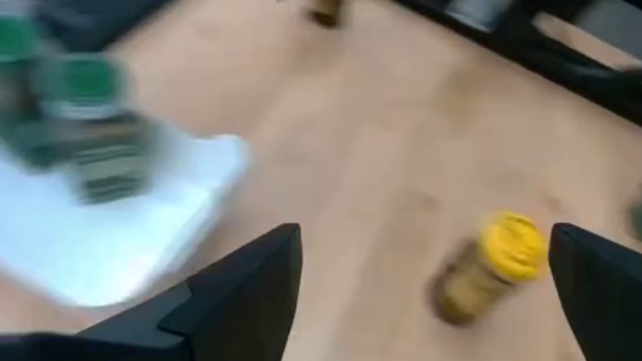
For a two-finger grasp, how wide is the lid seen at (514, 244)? I'd put it at 1.7 in.
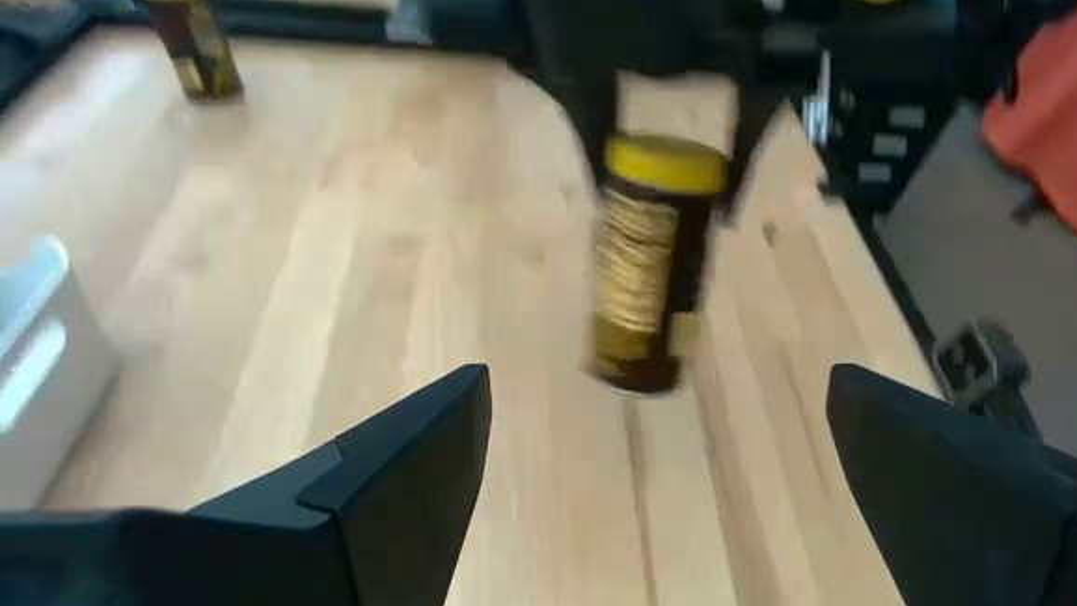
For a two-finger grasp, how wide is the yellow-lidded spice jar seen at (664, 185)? I'd put it at 1.9 in.
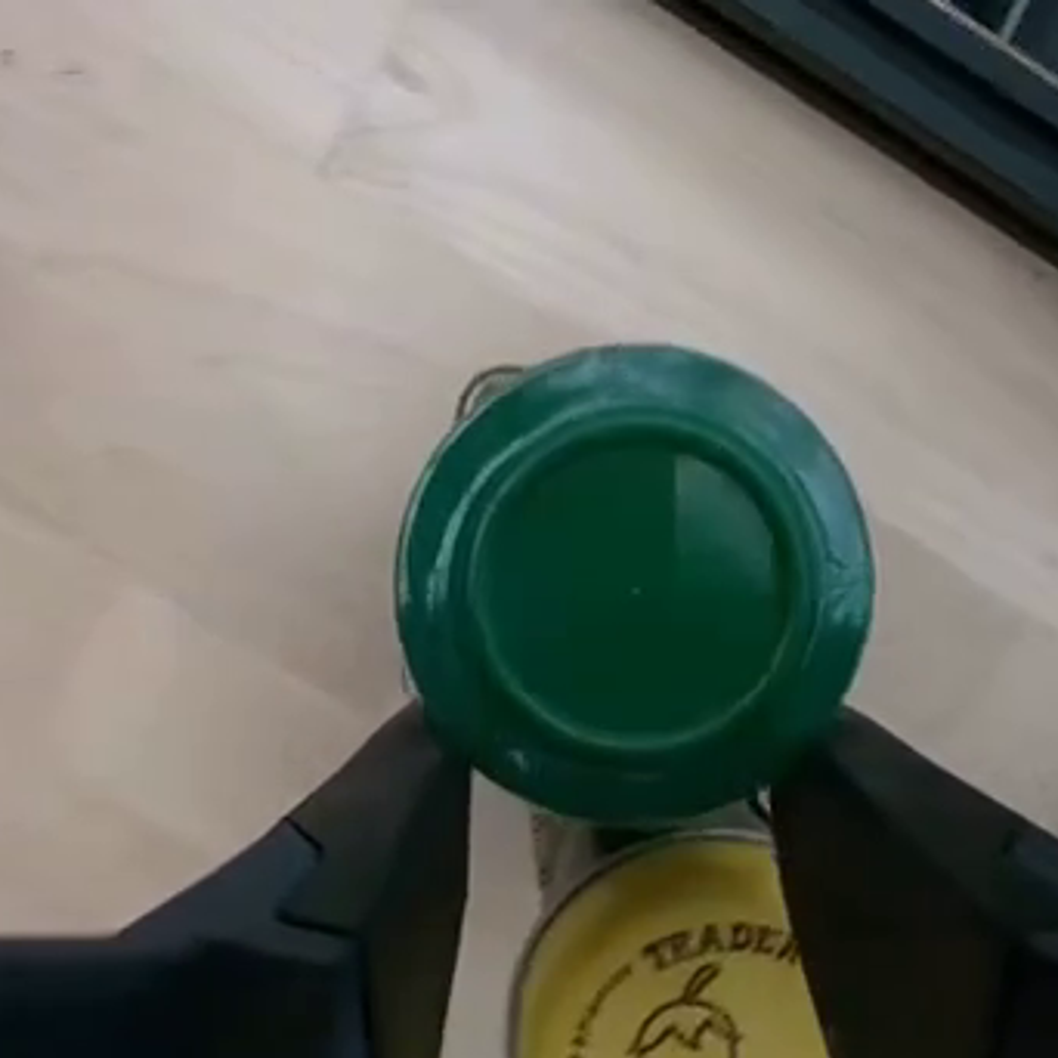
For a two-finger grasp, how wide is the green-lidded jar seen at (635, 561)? I'd put it at 1.7 in.
